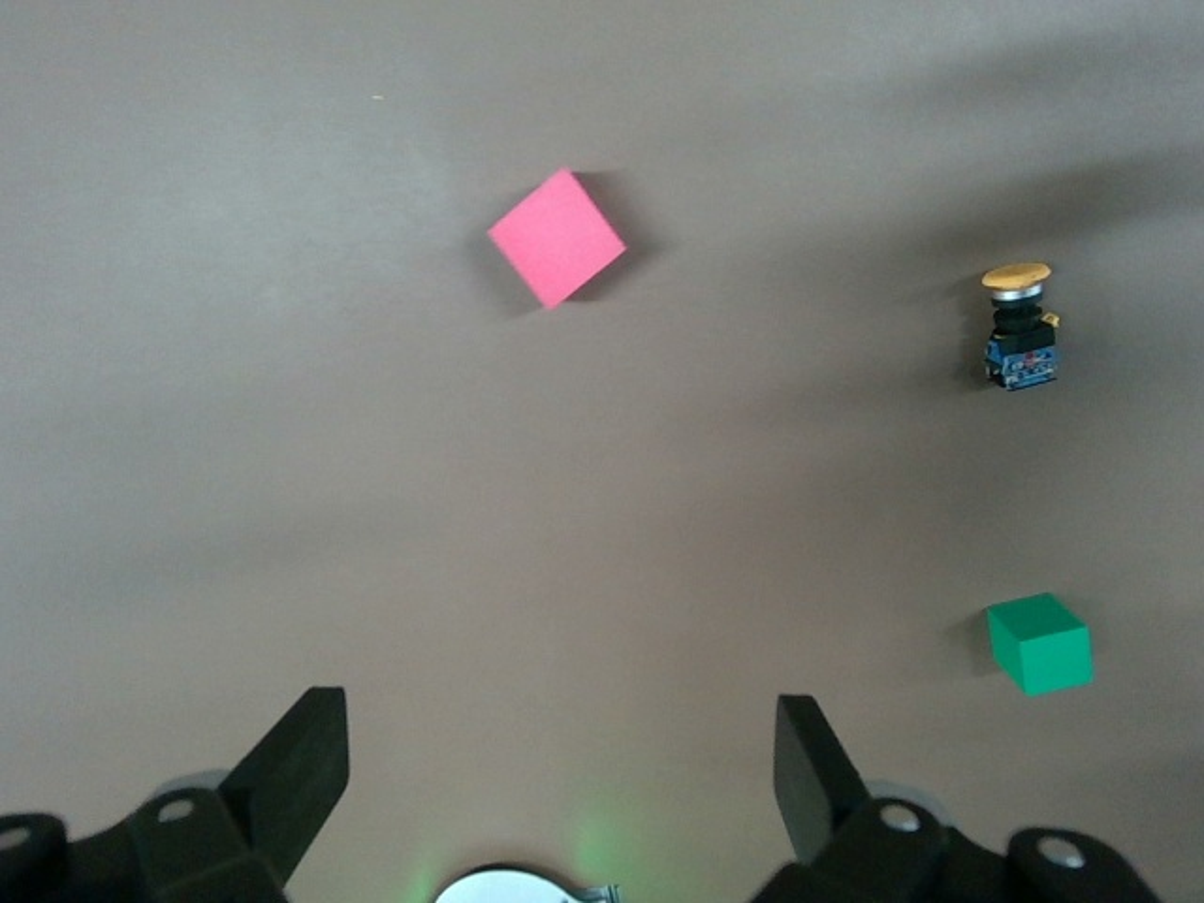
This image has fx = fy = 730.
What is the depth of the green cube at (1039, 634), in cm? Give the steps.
Real span: about 7.0 cm
Edge pixels: (1031, 596), (1052, 692)
Span in the image = sqrt((1052 - 1031)^2 + (692 - 596)^2) = 98 px
Distance = focal length * real span / span in the image = 730 * 7.0 / 98 = 52.1 cm
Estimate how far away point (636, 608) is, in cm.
57.4
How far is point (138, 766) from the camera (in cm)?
63.0
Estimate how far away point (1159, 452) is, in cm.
52.8
